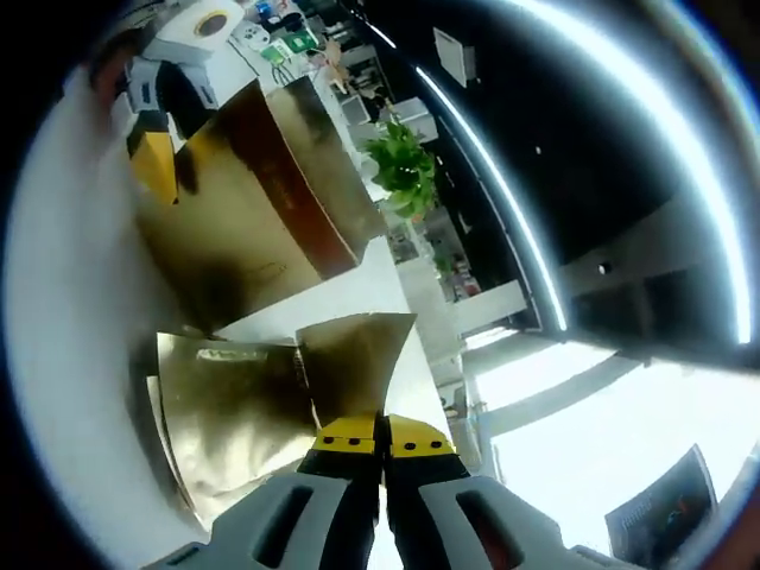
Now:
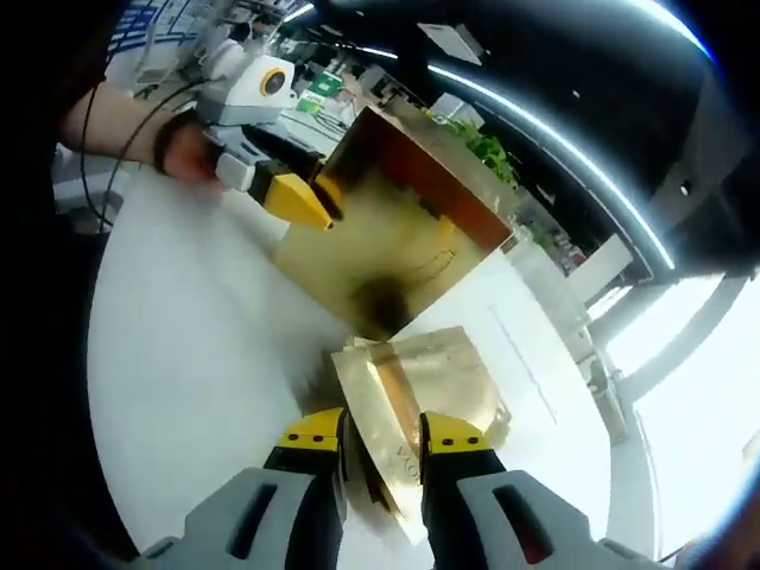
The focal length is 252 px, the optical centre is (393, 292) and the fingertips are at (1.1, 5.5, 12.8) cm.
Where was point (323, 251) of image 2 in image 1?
[174, 221]
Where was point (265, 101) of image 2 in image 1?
[194, 42]
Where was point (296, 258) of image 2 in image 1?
[152, 221]
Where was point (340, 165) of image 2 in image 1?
[210, 137]
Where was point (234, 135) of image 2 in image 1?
[145, 73]
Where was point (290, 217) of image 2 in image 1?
[147, 180]
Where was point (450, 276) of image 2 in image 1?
[287, 286]
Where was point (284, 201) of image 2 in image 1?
[145, 161]
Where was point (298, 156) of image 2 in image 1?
[198, 107]
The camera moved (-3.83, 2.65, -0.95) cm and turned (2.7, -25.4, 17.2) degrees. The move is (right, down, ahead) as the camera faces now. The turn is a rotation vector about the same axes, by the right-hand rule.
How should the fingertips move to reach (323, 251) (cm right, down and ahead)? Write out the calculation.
In image 1: (174, 221)
Lens distortion: significant, but it mostly cancels in the depth
Without the rotation = (174, 221) rotated by (-2.7, 25.4, -17.2) degrees = (316, 286)
Parallax in y = 286 - 251 = 35 px
Pixels from centre = 286 - 292 = -6 px
Depth = (focal length * move down - pixels from centre * move ahead) / parallax = (252 * 2.65 - (-6) * (-0.95)) / 35 = (667.8 - 5.7) / 35 = 662.1 / 35 = 18.9 cm
Right of the camera ~ -5.4 cm
Down from the camera ~ -3.2 cm
From the fingertips = (right, down, depth) - fingertips = (-5.4, -3.2, 18.9) - (1.1, 5.5, 12.8) = (-6.5, -8.7, 6.1) cm
Would closing now pinch that exact spot? no
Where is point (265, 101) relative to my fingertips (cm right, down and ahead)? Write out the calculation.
In image 1: (194, 42)
Lens distortion: too large to triangulate
Depth by eye ~ 14.5 cm
Right of the camera ~ -10.8 cm
Down from the camera ~ -16.1 cm
From the fingertips = (right, down, depth) - fingertips = (-10.8, -16.1, 14.5) - (1.1, 5.5, 12.8) = (-11.9, -21.6, 1.7) cm
Would closing now pinch that exact spot? no
